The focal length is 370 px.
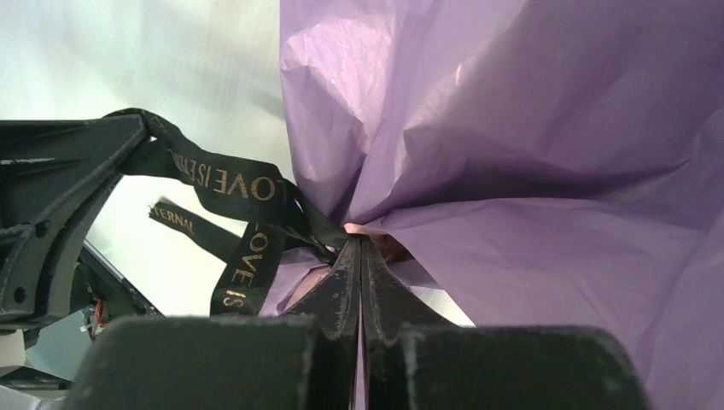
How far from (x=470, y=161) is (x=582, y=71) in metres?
0.05

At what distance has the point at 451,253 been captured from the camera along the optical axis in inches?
5.88

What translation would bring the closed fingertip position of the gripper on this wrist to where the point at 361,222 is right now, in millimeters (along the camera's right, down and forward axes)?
(0, -10, 4)

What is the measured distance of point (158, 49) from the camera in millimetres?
247

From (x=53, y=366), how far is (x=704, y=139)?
3.131ft

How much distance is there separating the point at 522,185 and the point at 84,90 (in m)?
0.36

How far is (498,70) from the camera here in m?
0.12

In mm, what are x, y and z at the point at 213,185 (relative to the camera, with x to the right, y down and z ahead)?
(-74, -9, 177)

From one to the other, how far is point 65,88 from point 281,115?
256 millimetres

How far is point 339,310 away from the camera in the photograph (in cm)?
7.9

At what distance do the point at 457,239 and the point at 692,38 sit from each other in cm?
10.0

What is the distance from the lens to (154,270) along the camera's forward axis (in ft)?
1.17

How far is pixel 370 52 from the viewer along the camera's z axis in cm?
15.6

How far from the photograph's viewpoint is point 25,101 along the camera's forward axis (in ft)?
1.24

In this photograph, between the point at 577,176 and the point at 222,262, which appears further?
the point at 222,262

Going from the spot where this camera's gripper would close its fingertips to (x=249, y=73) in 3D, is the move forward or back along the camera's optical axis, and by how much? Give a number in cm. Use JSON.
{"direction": "forward", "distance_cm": 6.5}

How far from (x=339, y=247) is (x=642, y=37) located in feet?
0.43

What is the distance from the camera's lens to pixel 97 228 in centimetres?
39.2

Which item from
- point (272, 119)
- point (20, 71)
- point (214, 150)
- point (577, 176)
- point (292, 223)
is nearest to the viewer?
point (577, 176)

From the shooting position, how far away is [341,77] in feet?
0.51

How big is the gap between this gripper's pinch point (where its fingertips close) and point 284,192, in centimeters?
4.6

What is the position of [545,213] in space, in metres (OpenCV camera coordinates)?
(0.073, 0.003, 0.149)

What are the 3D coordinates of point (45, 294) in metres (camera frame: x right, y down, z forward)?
(-0.170, 0.047, 0.194)

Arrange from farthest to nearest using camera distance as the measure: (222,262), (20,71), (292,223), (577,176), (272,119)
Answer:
(20,71) > (222,262) > (272,119) > (292,223) > (577,176)

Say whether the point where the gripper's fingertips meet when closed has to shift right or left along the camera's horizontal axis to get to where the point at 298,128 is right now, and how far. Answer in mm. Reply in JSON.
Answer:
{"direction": "left", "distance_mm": 27}

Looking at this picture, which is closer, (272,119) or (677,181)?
(677,181)

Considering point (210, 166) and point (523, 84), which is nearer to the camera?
point (523, 84)
